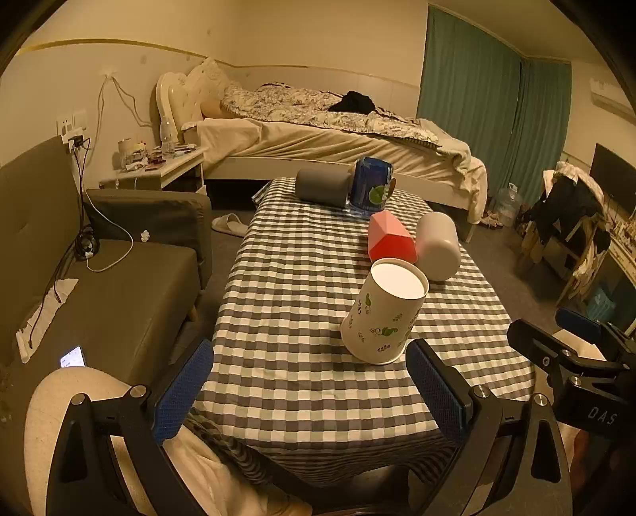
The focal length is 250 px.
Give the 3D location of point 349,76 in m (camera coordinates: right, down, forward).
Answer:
(0.436, -2.134, 2.014)

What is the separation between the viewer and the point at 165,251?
63.8cm

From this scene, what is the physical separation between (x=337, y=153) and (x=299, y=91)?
0.87m

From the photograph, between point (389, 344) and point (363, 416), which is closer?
point (363, 416)

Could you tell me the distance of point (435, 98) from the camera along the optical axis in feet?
6.76

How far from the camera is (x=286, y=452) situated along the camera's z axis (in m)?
0.15

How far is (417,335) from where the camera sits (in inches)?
9.56

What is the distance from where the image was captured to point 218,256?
1.12 metres

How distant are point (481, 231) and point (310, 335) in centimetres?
218.6

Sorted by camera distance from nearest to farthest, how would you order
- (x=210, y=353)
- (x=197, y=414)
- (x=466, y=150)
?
(x=210, y=353), (x=197, y=414), (x=466, y=150)

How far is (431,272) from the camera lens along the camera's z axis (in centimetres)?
30.5

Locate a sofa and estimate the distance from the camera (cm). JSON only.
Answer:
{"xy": [119, 286], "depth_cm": 50.6}

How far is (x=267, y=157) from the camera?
1225 millimetres

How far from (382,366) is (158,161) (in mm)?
1112

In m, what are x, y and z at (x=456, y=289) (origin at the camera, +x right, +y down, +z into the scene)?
(0.213, 0.026, 0.309)

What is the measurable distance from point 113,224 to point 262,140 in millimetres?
890

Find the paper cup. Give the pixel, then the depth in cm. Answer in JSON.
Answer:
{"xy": [384, 312], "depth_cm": 18.3}

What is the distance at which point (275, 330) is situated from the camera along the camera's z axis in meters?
0.23

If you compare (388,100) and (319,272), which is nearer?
(319,272)
